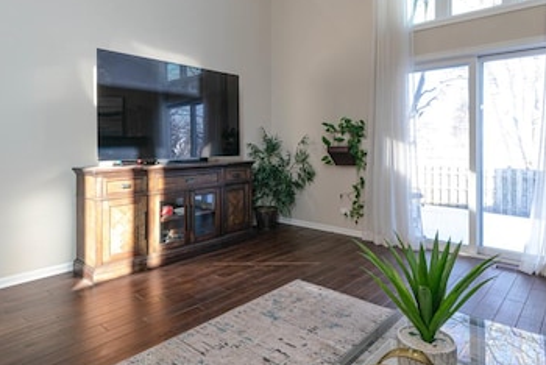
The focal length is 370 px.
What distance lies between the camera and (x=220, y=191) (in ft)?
13.2

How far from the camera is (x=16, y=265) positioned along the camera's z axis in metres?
3.00

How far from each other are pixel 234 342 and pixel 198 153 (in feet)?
7.73

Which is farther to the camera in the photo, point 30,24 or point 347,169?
point 347,169

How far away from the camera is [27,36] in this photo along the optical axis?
9.21ft

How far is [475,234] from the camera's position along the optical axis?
3.73 meters

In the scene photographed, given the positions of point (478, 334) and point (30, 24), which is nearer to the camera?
point (478, 334)

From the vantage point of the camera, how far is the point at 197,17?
4037 mm

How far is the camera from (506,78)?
3390mm

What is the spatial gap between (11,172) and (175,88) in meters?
1.65

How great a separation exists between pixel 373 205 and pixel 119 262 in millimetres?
2606

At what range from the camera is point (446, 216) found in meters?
3.90

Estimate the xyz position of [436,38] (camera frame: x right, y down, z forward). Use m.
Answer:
(1.68, -1.51, 3.62)

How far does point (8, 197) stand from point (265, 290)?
2.12 metres

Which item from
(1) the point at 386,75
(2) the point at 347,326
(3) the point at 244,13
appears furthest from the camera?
(3) the point at 244,13

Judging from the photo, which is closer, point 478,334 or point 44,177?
point 478,334

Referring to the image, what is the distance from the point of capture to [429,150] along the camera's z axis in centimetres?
390

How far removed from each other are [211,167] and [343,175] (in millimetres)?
1641

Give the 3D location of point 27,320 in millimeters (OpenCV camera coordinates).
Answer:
(-1557, 847, 2456)

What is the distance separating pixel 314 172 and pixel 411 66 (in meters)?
1.76

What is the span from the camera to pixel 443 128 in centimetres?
379

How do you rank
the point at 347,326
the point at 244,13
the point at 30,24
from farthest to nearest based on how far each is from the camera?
the point at 244,13 → the point at 30,24 → the point at 347,326

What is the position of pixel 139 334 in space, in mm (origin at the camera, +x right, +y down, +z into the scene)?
(-787, 871, 2301)
